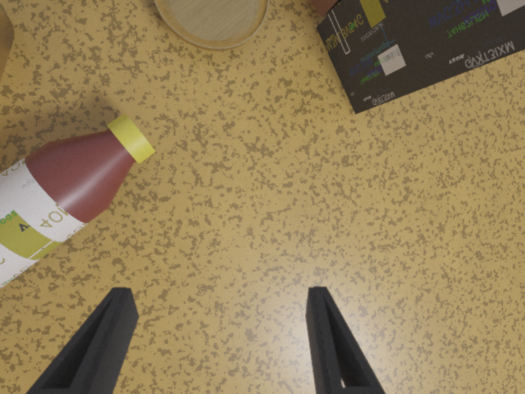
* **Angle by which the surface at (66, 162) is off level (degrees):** 28
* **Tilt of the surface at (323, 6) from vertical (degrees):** 0
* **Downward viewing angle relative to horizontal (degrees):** 75
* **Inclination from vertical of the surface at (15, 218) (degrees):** 84
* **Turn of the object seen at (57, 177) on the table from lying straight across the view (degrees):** 38
